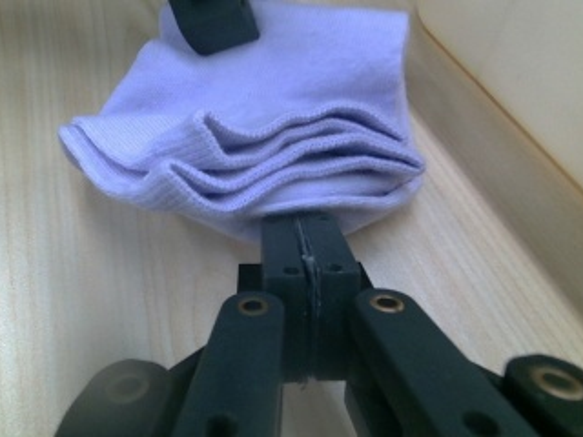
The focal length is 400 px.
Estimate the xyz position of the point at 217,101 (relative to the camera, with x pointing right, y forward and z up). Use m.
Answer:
(-0.020, 0.105, 0.032)

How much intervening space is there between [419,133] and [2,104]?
15.7 cm

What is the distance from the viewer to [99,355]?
0.102m

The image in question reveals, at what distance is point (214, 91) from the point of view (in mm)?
108

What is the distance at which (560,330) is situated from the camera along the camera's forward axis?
0.355 feet

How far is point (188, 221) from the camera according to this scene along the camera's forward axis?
0.402 feet

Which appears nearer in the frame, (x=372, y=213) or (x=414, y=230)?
(x=372, y=213)

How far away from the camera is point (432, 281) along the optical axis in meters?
0.115

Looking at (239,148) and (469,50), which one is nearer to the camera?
(239,148)

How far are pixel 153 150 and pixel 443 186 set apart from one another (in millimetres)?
90

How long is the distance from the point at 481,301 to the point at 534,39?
0.076m

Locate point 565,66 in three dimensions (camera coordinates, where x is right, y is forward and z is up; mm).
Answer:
(74, 113, 41)

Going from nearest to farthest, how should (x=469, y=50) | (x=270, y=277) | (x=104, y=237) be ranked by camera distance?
1. (x=270, y=277)
2. (x=104, y=237)
3. (x=469, y=50)

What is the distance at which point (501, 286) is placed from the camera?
0.373 ft

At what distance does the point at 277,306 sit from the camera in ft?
0.210

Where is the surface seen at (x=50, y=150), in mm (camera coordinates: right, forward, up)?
(-87, 135, 25)

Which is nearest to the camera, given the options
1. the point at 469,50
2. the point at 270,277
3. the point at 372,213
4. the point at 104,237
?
the point at 270,277

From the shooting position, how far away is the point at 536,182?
13.0cm

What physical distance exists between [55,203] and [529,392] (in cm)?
13.3

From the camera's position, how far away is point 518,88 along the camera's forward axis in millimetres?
130

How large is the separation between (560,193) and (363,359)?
0.322 feet

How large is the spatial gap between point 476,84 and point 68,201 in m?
0.150

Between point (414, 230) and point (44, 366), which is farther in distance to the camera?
point (414, 230)
